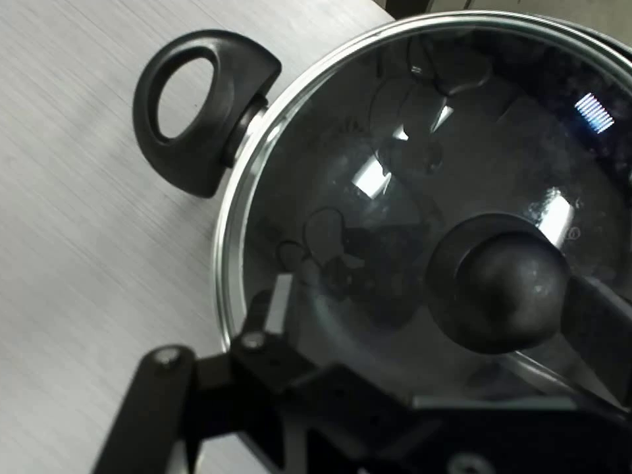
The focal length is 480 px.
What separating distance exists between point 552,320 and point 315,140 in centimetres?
14.8

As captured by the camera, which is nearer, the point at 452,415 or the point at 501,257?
the point at 452,415

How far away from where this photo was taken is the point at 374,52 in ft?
0.786

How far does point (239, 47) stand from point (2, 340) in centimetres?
28.5

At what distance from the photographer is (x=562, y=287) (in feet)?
0.594

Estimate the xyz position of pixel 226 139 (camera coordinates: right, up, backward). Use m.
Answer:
(-0.045, 0.050, -0.248)

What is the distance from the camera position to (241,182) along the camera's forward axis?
23.7cm

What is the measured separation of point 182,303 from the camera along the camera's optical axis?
0.353 metres

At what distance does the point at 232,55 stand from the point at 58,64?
0.588 ft

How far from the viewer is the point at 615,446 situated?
7.9cm

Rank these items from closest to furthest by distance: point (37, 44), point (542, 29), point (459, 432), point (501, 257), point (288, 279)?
point (459, 432), point (288, 279), point (501, 257), point (542, 29), point (37, 44)

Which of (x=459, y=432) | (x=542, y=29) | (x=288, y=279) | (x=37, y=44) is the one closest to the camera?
(x=459, y=432)

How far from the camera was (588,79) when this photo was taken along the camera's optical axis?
235 mm

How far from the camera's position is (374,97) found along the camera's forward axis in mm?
260

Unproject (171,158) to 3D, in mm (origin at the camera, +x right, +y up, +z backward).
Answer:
(-73, 39, -248)

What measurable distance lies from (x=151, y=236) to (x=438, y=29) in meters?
0.236

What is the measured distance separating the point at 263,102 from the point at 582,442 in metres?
0.214

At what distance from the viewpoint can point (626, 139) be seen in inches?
9.32

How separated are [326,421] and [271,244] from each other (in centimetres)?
18.8

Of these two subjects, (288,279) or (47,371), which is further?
(47,371)

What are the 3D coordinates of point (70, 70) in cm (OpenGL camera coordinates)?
(-17.2, 11.7, -35.0)

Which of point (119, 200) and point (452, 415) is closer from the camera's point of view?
point (452, 415)

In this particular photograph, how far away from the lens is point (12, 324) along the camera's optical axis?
1.201 feet
